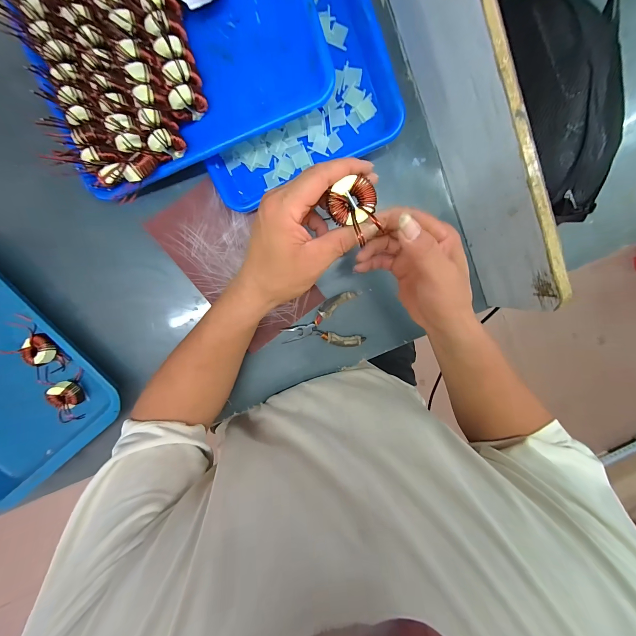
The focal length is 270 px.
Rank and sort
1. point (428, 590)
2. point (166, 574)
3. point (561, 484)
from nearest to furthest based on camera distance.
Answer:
1. point (428, 590)
2. point (166, 574)
3. point (561, 484)

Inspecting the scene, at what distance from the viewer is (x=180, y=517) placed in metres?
0.225

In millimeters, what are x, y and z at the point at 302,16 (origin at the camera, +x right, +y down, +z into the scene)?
(-17, -318, 288)

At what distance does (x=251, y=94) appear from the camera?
0.332m

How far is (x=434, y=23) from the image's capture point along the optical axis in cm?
30.9

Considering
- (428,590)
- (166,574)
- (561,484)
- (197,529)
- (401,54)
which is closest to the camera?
(428,590)

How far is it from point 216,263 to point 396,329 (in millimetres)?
287

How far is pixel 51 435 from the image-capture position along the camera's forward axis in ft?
1.483

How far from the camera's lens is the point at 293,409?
366 millimetres

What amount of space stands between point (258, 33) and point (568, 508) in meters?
0.564

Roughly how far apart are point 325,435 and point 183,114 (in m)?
0.410

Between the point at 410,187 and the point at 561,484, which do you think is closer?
the point at 561,484

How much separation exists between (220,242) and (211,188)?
72 millimetres

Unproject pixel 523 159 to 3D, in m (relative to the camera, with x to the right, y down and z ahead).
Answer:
(0.210, -0.162, 0.279)

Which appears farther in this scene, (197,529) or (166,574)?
(197,529)

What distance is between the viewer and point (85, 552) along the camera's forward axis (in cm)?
22.2

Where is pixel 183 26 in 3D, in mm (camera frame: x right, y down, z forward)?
(-154, -333, 312)

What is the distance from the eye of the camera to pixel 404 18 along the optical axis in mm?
348

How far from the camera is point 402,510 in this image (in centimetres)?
20.9

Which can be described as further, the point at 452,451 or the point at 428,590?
the point at 452,451

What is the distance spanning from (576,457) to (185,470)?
16.43 inches

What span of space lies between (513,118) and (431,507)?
1.207ft

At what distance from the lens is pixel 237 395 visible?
416 millimetres
